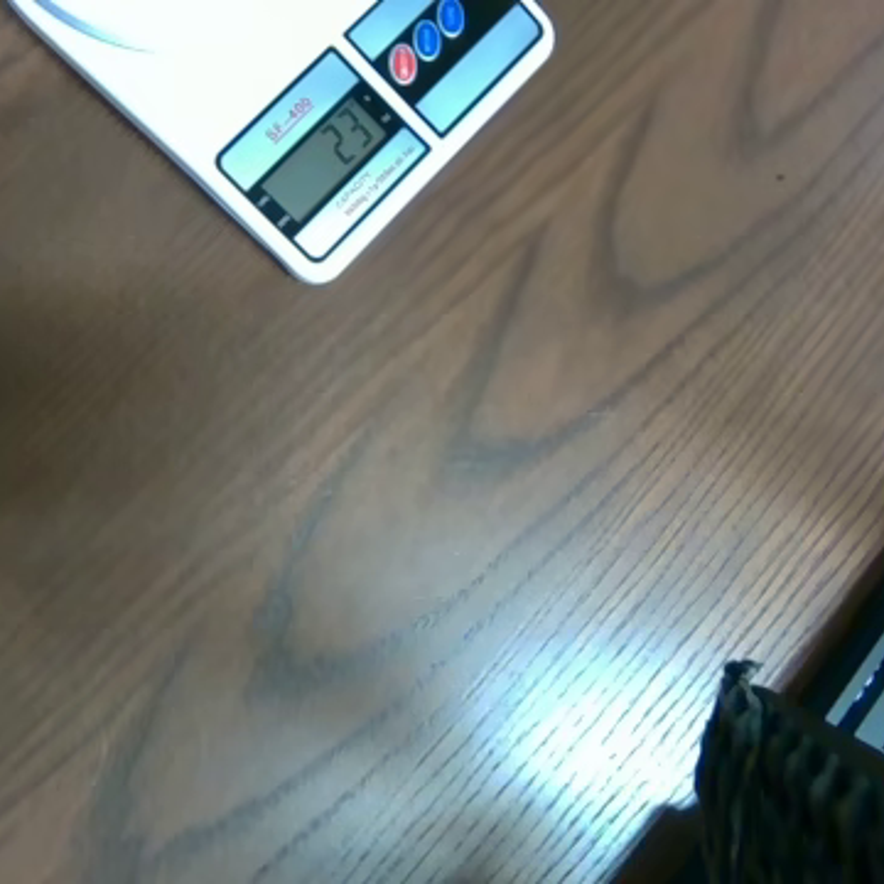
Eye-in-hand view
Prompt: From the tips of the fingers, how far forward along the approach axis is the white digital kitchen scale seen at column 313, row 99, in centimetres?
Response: about 26.1 cm

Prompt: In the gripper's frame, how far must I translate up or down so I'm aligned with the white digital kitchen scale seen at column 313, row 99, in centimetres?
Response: up by 5.6 cm

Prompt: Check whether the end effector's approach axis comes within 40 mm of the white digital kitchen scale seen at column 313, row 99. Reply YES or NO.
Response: NO

